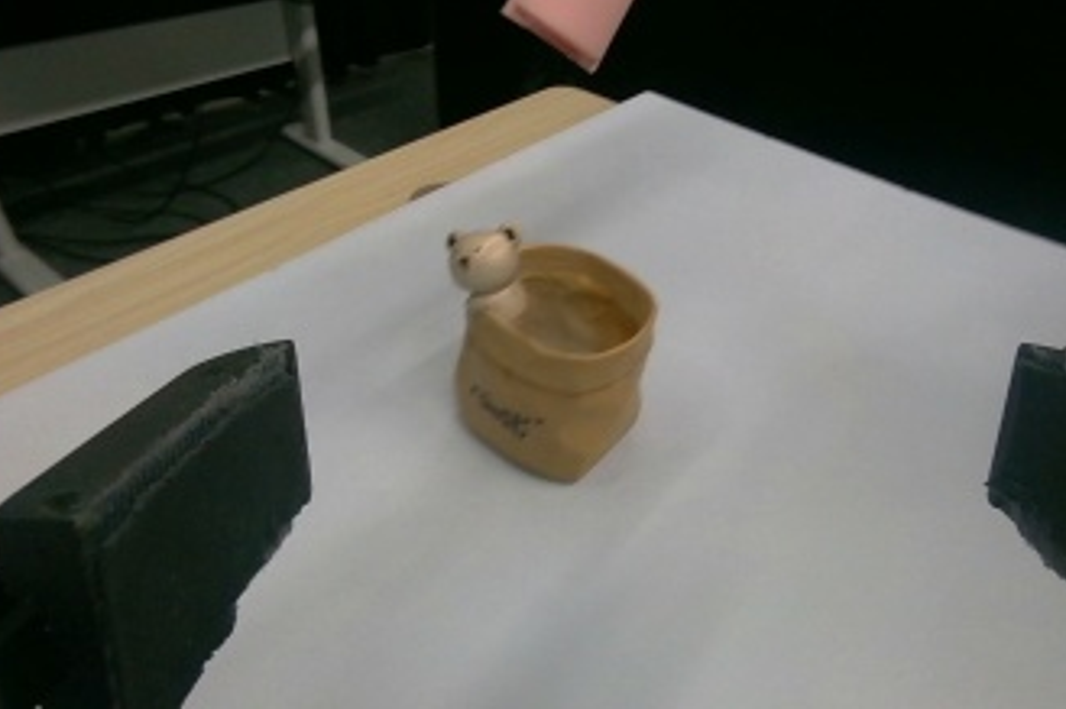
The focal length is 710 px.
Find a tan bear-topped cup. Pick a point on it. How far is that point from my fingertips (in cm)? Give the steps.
Where the fingertips would meet: at (646, 367), depth ≈ 11.4 cm
Tan bear-topped cup: at (533, 416), depth ≈ 28.6 cm
Ahead = object depth − fingertip depth = 28.6 − 11.4 = 17.2 cm
Right of the fingertips ≈ -3.1 cm
Down from the fingertips ≈ 3.1 cm
Distance = √(ahead² + right² + down²) = √(17.2² + (-3.1)² + 3.1²) = 17.7 cm
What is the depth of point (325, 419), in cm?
32.8
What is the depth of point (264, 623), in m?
0.253
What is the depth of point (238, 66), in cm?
165.9
